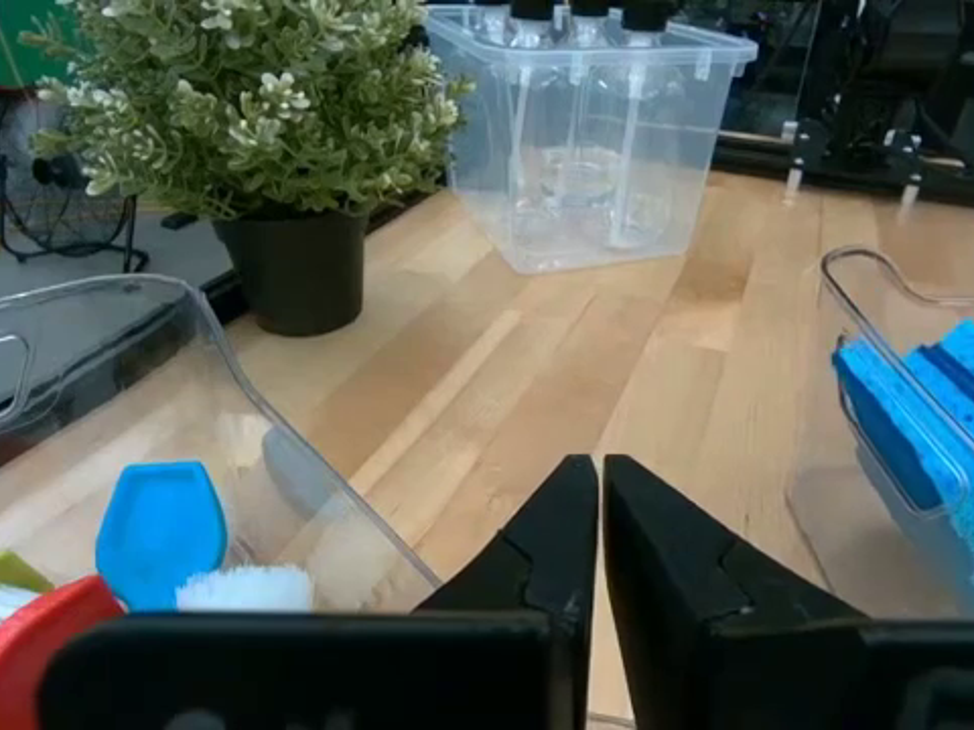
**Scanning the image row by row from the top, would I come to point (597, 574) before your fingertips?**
No.

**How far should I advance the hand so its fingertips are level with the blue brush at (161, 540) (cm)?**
That'd be 9.0 cm.

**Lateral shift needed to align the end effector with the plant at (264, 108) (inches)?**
Maybe 4.9 in left.

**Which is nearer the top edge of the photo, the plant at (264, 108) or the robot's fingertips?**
The plant at (264, 108) is closer to the top edge than the robot's fingertips.

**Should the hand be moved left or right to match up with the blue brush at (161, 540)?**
I'm going with left.

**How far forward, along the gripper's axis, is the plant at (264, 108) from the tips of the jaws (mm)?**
196 mm in the pointing direction.

